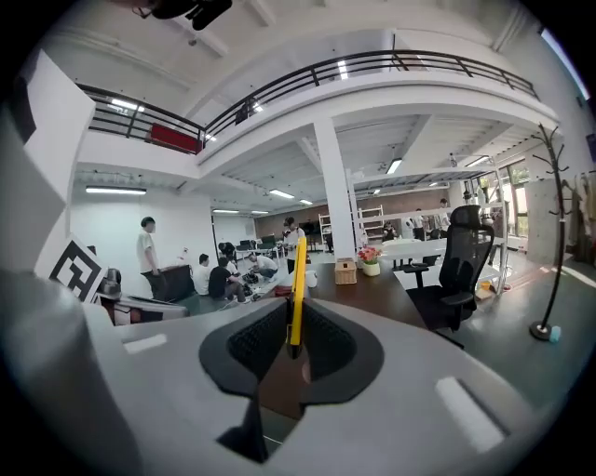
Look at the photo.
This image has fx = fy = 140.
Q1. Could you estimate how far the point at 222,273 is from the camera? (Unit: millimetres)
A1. Around 2330 millimetres.

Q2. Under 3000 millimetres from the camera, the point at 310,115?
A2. Yes

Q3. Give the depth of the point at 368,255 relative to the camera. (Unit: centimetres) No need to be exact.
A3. It's about 82 centimetres away.

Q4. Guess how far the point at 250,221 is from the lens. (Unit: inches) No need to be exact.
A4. The camera is 218 inches from the point at 250,221.

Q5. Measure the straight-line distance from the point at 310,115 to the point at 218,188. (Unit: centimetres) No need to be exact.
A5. Roughly 318 centimetres.

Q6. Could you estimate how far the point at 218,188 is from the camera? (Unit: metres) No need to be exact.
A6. Estimated at 3.48 metres.

